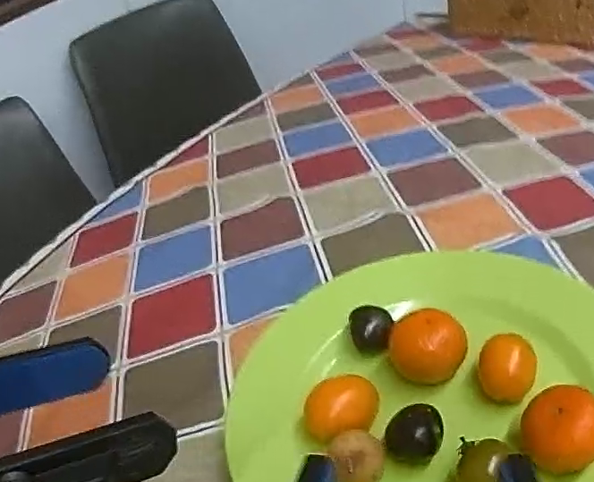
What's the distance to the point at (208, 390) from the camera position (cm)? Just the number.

31.6

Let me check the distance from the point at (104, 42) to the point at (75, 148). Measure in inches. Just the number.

8.5

